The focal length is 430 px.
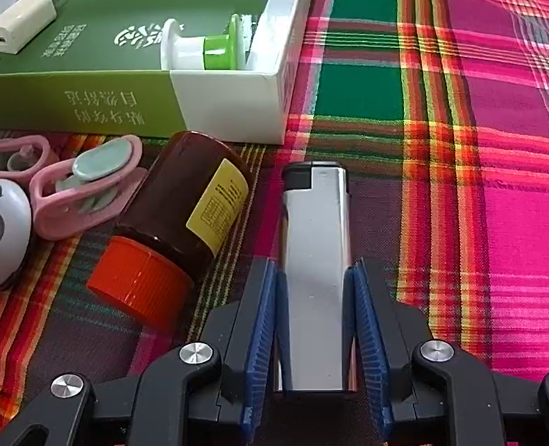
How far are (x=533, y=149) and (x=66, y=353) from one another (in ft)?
0.624

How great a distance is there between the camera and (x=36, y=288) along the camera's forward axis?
0.452ft

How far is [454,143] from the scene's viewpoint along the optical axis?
0.155 meters

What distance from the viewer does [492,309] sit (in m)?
0.120

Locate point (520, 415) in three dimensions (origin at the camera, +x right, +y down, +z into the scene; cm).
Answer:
(4.5, 3.8, 6.5)

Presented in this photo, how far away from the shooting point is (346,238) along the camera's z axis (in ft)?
0.423

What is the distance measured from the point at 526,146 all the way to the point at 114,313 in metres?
0.167

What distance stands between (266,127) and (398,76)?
7.0 cm

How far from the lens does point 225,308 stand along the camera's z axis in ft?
0.334

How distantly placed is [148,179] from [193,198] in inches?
0.63

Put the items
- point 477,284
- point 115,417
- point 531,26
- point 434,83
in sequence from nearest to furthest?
1. point 115,417
2. point 477,284
3. point 434,83
4. point 531,26

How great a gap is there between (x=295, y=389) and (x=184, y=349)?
0.119 feet

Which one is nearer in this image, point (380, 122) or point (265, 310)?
point (265, 310)

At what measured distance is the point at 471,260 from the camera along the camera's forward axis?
13.0 cm

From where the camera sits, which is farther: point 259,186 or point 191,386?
point 259,186

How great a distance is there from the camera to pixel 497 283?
12.4cm

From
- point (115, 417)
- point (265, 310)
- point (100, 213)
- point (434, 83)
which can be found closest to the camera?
point (115, 417)

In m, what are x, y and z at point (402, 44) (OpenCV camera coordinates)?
(0.063, -0.087, 0.189)

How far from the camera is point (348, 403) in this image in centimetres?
11.1

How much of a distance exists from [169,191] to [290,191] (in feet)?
0.134

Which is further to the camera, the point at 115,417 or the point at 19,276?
the point at 19,276

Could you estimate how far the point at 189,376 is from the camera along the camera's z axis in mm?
78

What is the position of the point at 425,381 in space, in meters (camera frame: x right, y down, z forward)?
(0.029, 0.032, 0.076)
